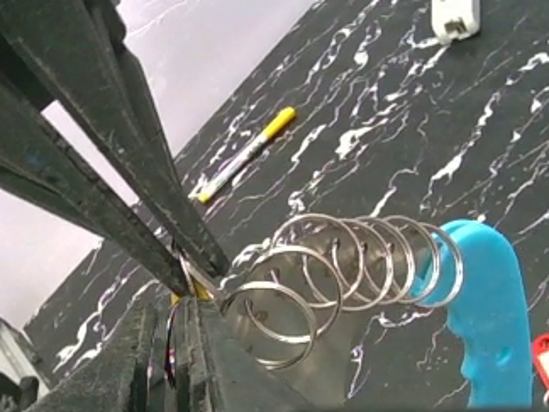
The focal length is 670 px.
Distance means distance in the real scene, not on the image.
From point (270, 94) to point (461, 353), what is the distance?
0.457 m

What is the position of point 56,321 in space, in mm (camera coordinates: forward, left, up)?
(722, 244, -129)

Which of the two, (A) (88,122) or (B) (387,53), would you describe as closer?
(A) (88,122)

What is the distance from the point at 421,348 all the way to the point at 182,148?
474 mm

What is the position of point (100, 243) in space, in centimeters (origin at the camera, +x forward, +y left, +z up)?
(79.0, 21.1, -4.5)

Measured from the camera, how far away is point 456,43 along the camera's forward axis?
672 mm

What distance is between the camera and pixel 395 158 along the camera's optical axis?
59.8cm

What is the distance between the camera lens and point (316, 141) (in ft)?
2.249

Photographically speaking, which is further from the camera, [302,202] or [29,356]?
[29,356]

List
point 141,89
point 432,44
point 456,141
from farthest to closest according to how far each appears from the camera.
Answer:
point 432,44, point 456,141, point 141,89

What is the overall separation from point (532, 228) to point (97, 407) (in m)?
0.435

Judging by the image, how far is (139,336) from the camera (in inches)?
4.46

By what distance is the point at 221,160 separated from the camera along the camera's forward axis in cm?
76.4

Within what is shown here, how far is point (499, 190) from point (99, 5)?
39.6 cm

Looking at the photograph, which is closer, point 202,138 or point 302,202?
point 302,202

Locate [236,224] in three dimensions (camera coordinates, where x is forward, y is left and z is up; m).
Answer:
(0.662, 0.039, -0.019)

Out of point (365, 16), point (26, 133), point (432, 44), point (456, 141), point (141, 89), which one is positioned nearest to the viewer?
point (26, 133)

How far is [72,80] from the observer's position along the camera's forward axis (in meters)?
0.137

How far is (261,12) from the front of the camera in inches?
35.86

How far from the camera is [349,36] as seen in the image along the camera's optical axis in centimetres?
79.8

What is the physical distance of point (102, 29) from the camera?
176 mm

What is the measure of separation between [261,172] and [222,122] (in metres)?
0.149

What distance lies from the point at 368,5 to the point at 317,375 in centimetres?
51.2
